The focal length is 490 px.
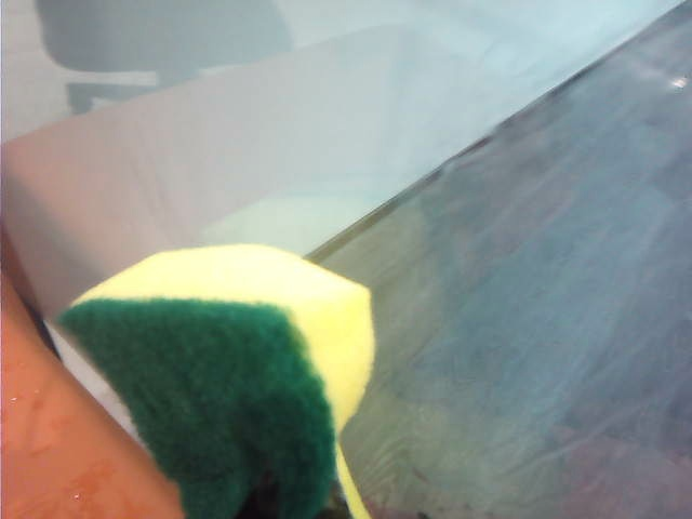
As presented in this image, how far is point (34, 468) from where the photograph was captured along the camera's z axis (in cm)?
21.1

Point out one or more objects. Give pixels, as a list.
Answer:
- sponge [233, 369]

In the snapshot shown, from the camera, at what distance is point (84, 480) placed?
0.21 meters

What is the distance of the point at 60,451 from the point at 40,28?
0.41 m

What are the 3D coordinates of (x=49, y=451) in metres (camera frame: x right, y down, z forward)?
(-0.133, 0.085, 0.216)

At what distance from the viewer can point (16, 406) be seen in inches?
8.94

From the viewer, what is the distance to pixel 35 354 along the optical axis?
0.816 ft

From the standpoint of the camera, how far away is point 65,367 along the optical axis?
0.837 ft

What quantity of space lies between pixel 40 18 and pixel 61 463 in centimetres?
42.3

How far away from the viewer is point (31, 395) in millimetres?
232

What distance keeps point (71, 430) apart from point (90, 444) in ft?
0.04

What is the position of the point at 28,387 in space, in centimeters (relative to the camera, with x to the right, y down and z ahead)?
(-15.4, 6.2, 23.4)

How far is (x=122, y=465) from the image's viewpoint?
21.9cm

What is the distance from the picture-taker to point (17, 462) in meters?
0.21
